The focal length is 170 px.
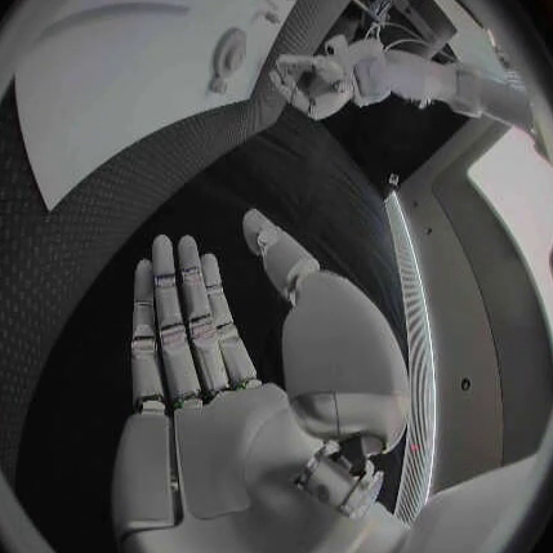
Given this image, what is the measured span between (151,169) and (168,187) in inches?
2.87

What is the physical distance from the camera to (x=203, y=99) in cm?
18.7

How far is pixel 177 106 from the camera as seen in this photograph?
15.2cm

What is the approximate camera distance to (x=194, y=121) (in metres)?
0.206

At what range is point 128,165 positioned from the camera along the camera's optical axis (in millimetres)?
137

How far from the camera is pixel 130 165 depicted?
141 millimetres

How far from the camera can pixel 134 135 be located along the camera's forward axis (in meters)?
0.121

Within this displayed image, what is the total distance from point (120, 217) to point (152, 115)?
116mm

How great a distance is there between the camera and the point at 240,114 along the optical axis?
0.338 metres

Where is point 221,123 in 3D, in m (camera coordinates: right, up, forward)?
(-0.107, 0.252, 0.290)

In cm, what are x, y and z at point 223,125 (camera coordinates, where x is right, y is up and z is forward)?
(-10.6, 25.8, 30.5)

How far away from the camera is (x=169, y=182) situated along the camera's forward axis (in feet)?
0.811

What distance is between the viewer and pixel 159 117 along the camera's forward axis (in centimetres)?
13.8

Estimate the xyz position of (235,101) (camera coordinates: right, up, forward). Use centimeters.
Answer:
(-7.6, 28.3, 27.5)
